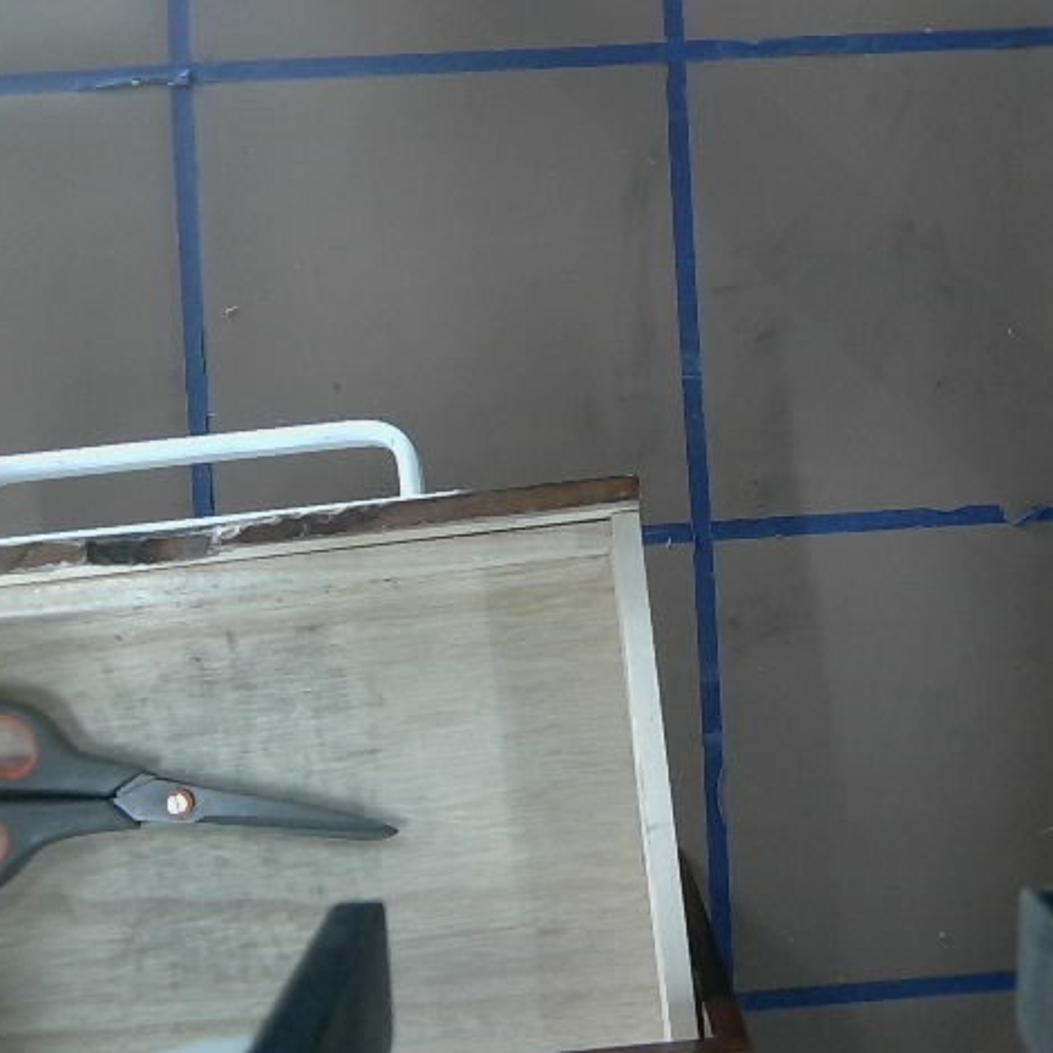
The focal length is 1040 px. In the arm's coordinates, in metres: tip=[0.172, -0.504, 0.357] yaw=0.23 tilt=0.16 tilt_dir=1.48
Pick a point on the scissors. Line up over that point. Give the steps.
Scissors: pixel (16, 788)
Spot straight below the gripper: (632, 734)
Offset right in the image ~ -0.225 m
Offset up in the image ~ -0.019 m
Image right, in the arm's axes = (cos(yaw), sin(yaw)) = (cos(0.23), sin(0.23)) = (0.974, 0.228)
Image up, in the arm's axes = (-sin(yaw), cos(yaw)) = (-0.228, 0.974)
Move = offset right * image right + offset up * image up = -0.225 * (0.974, 0.228) + (-0.019) * (-0.228, 0.974) = (-0.215, -0.070) m
Target = tip + move = (0.172, -0.504) + (-0.215, -0.070) = (-0.043, -0.574) m
Length of the move = sqrt((-0.215)**2 + (-0.070)**2) = 0.226 m
Lined up to begin with (within 0.02 m)? 0.226 >= 0.02, so no
